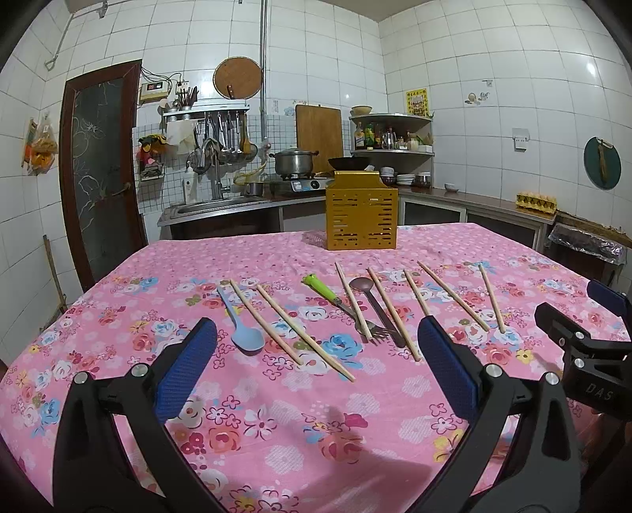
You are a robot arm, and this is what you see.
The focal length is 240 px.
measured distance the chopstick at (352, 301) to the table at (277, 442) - 0.202 m
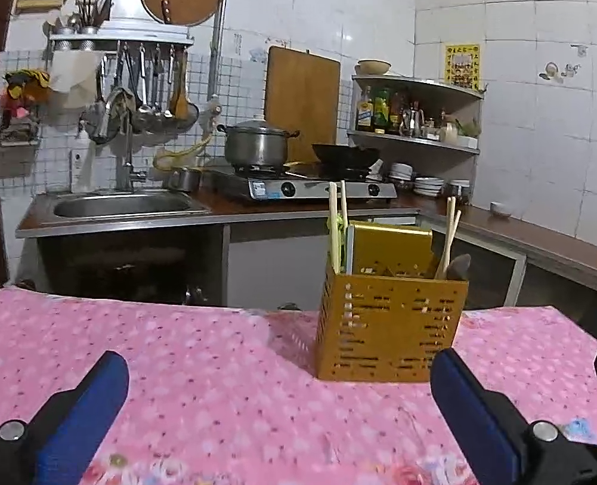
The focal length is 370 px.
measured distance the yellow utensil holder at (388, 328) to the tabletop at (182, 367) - 0.228 m
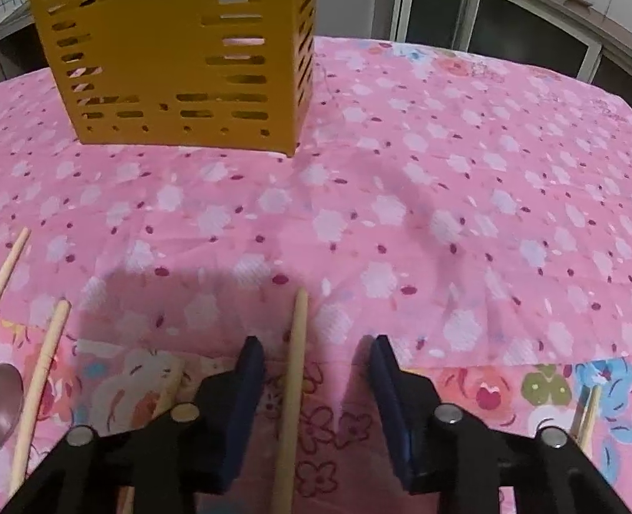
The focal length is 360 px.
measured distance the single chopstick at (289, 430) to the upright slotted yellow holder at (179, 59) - 0.168 m
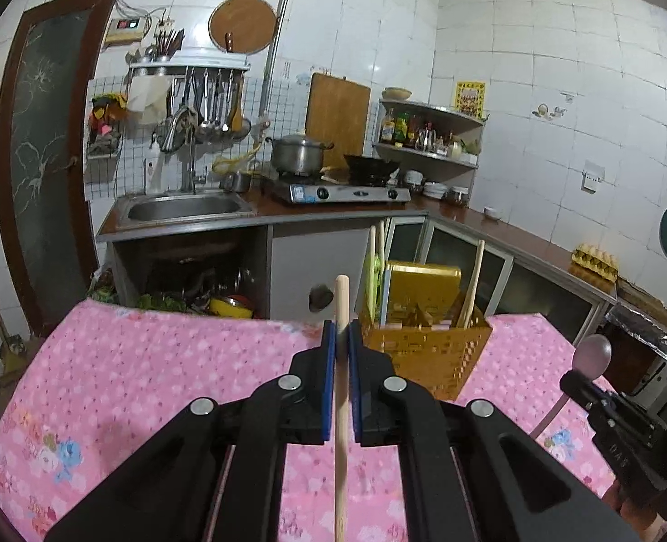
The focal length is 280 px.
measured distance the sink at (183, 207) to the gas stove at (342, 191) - 0.664 m
